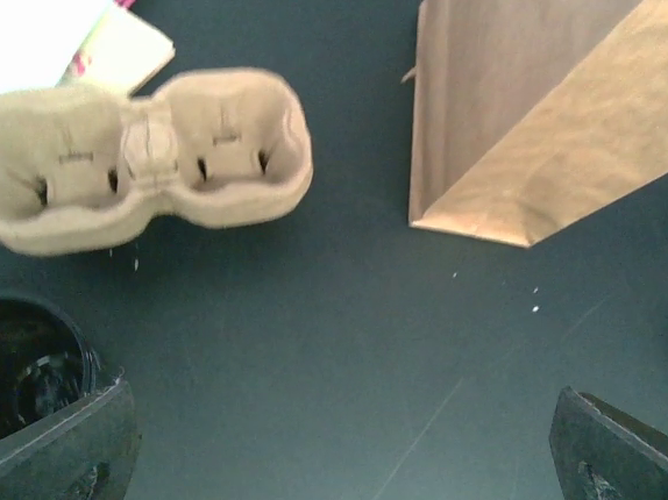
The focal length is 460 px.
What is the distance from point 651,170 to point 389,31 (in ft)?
0.96

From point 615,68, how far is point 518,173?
4.45 inches

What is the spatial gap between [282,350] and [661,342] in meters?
0.35

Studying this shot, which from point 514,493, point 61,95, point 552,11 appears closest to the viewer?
point 552,11

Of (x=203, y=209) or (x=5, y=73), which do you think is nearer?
(x=203, y=209)

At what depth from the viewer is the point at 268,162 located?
13.76 inches

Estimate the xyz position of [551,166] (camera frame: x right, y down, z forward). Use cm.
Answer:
(15.2, -5.8, 31.5)

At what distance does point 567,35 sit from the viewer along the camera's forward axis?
22.5 centimetres

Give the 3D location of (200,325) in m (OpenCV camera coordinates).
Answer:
(-0.098, 0.055, 0.335)

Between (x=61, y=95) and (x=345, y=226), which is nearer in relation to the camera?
(x=61, y=95)

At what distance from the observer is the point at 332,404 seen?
33.5 centimetres

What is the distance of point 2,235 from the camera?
0.26 metres

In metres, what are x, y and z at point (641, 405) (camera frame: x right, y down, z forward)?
(0.268, 0.135, 0.386)

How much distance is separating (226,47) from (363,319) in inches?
10.94

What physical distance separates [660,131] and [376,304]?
8.68 inches

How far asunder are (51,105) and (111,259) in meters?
0.11

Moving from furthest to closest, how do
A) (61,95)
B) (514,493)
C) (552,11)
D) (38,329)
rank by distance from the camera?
(514,493) → (61,95) → (38,329) → (552,11)

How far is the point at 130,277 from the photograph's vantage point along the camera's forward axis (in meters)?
0.34

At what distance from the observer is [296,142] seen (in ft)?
1.05

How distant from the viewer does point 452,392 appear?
35.6 cm

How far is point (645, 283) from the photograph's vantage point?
431 millimetres

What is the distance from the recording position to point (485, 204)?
14.52 inches

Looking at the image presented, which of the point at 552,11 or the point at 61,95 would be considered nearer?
the point at 552,11
